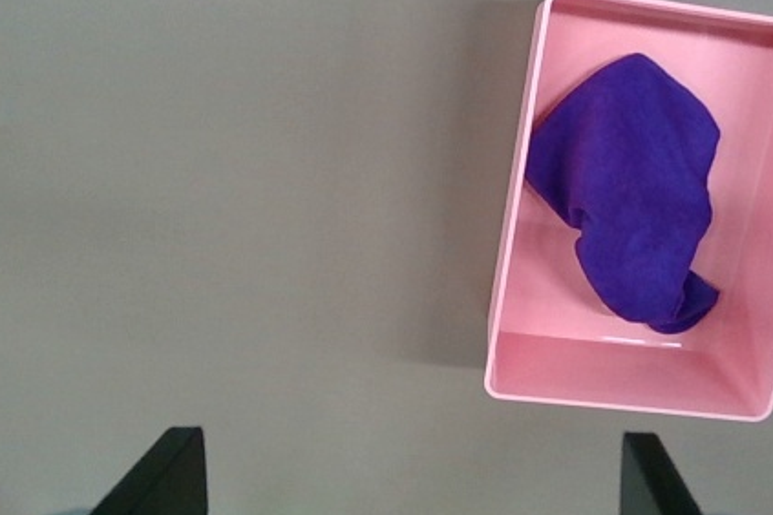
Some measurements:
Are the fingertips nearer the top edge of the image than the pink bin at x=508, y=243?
No.
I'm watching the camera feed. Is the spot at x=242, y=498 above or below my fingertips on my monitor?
In the frame, the spot at x=242, y=498 is below the fingertips.
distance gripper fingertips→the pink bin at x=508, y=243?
Right now, the pink bin at x=508, y=243 is 15.0 in from the gripper tips.
